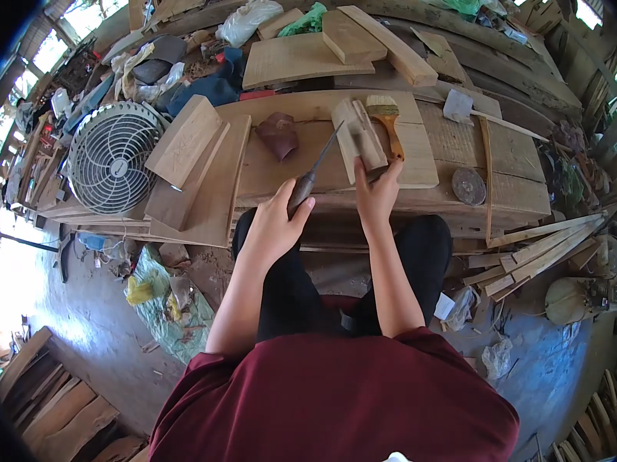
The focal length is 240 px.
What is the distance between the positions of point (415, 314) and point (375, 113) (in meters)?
0.42

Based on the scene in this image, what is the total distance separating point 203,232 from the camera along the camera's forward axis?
0.43m

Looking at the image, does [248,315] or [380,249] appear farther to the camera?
[380,249]

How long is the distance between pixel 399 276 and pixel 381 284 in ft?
0.12

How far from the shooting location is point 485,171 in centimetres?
47.2

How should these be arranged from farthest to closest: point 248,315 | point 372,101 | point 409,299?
point 372,101 > point 409,299 > point 248,315

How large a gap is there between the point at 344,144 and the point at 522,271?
811 millimetres

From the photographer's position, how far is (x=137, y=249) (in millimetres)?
1190

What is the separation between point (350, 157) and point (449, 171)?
0.844ft

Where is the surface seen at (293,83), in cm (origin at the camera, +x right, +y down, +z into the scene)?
(-4.8, -40.7, 56.3)

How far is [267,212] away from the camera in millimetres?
329

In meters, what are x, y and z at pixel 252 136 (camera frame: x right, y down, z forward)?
(-0.126, -0.211, 0.489)

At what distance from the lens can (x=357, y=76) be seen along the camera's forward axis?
1.611ft

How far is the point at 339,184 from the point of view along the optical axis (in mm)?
452

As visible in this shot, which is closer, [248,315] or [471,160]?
[248,315]

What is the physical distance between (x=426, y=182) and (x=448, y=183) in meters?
0.07

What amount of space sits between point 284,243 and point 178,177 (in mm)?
273

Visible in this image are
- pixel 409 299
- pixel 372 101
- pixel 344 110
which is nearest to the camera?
pixel 409 299

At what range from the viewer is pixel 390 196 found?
1.237 ft

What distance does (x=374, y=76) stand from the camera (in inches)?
19.32

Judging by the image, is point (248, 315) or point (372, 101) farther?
point (372, 101)

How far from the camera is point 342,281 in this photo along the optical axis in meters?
1.04

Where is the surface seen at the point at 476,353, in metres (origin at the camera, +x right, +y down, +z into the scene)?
(0.876, 0.645, 0.888)
